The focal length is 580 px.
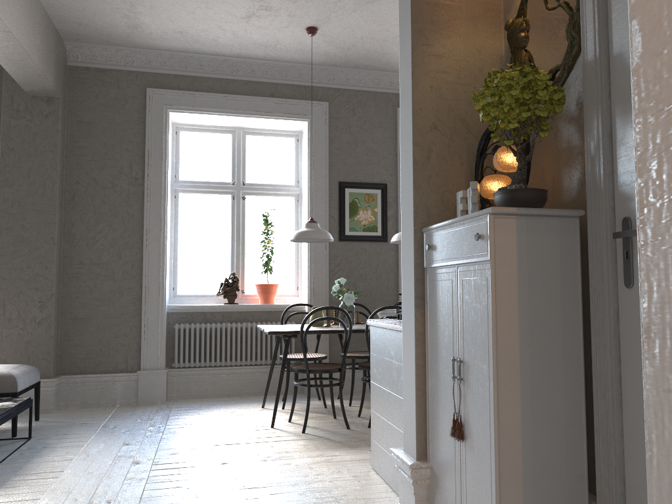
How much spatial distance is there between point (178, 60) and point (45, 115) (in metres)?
1.30

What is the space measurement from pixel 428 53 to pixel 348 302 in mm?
2480

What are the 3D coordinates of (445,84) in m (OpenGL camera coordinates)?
(0.39, 0.76, -2.65)

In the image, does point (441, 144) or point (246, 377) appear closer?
point (441, 144)

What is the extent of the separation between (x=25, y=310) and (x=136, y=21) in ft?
8.68

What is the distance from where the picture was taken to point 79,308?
529 cm

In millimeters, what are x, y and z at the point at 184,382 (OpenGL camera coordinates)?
(-1723, -1268, -5656)

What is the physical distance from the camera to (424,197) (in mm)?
2580

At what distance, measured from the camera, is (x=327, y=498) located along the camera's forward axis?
286 cm

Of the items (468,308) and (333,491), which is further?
(333,491)

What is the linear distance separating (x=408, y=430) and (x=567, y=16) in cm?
183

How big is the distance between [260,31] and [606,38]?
3745mm

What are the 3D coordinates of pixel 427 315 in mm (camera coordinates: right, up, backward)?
(287, -273, -2508)

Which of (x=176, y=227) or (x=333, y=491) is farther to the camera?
(x=176, y=227)

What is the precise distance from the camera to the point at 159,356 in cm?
541

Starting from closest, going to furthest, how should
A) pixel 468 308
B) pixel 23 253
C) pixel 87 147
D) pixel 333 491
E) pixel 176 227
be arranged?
pixel 468 308, pixel 333 491, pixel 23 253, pixel 87 147, pixel 176 227

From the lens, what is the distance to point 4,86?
16.7 ft

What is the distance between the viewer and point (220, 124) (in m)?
6.02

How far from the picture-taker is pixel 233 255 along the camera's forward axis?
605 centimetres

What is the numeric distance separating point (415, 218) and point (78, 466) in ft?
8.24

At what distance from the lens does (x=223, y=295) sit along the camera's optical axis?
583cm

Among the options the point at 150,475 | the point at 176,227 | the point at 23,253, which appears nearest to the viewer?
the point at 150,475

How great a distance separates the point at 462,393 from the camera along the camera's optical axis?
7.07 ft
